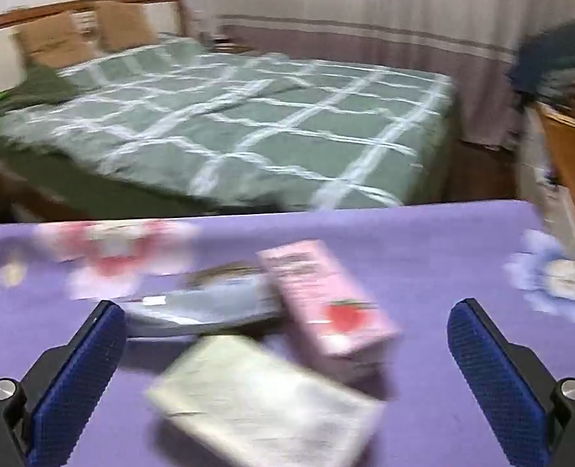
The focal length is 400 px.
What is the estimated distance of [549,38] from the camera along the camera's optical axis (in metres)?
2.006

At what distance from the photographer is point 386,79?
1860 mm

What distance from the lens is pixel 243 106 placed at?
4.529 ft

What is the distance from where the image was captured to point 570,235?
84.2cm

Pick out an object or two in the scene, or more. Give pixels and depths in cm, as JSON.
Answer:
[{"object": "purple flowered cloth", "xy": [448, 263], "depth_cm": 36.5}, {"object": "grey flat packet", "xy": [209, 305], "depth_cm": 27.1}, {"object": "green checked quilt", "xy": [235, 121], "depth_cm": 122.9}, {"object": "pink strawberry carton", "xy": [325, 308], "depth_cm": 27.0}, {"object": "pale green-white flat box", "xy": [267, 421], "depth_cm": 20.4}]

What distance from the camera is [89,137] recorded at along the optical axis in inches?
43.47

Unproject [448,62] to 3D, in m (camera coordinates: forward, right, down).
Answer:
(2.564, 1.201, -1.239)

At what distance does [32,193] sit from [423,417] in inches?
59.75

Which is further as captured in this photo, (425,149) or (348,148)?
(425,149)

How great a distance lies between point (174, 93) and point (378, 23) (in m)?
1.939

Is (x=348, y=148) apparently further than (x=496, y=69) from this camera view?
No

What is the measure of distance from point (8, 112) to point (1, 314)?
1.567 meters

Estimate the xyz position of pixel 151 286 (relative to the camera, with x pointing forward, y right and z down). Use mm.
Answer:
(335, -119, 48)

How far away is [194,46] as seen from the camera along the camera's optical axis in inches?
93.34

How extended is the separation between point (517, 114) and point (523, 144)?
797mm

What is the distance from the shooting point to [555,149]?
1.214 meters

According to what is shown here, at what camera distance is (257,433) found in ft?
0.650
